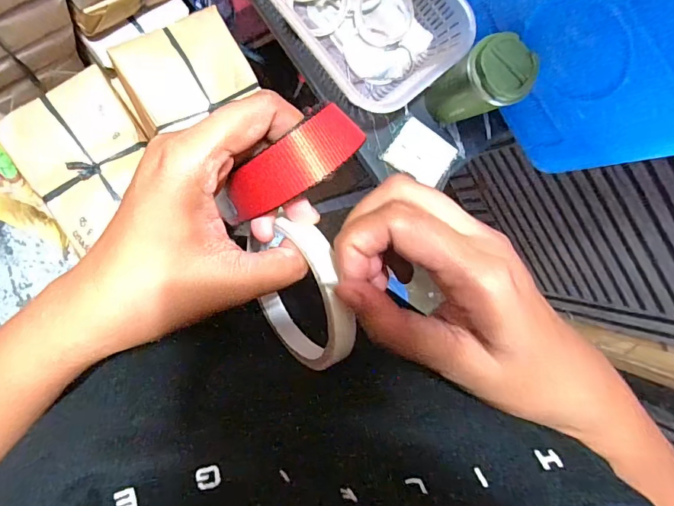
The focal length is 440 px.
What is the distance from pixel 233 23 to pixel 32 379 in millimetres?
995

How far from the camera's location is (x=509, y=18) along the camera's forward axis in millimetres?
553

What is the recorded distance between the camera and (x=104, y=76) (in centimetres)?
62.5

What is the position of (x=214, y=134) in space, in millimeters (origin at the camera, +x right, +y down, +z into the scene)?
(-48, -47, 162)

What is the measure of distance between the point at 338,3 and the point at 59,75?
0.495m

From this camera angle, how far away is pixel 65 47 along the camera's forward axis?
641 mm

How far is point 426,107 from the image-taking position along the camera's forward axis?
665 mm

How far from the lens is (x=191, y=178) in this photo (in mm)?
159

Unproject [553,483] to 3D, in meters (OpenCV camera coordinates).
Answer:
(0.081, 0.088, 0.190)

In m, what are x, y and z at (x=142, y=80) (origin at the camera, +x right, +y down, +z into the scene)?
(-0.302, -0.267, 0.617)

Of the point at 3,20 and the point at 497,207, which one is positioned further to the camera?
the point at 497,207

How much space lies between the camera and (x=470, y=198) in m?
1.349

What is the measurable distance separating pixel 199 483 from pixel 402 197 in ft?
0.436

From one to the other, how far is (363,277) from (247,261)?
5.0 cm

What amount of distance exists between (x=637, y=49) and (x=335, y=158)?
0.433m

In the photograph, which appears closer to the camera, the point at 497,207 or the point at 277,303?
the point at 277,303

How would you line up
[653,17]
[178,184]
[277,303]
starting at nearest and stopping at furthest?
[178,184], [277,303], [653,17]

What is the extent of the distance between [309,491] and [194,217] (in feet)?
0.398

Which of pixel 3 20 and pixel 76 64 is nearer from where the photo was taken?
pixel 3 20

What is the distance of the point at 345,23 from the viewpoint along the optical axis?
0.600m

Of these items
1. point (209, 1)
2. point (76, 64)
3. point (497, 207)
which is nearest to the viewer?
point (76, 64)

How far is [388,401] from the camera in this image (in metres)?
0.219

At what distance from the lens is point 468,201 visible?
1.362 meters
